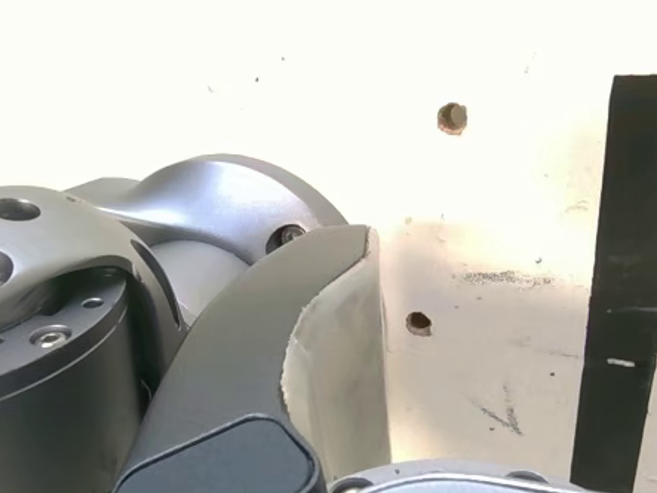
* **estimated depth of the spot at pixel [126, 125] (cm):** 21.0
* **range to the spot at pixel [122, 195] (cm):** 20.3
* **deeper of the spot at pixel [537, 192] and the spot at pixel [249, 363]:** spot at pixel [537, 192]
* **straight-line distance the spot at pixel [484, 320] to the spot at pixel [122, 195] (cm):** 12.8
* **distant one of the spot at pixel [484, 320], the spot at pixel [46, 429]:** spot at pixel [484, 320]
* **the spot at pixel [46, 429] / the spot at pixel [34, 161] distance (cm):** 16.6
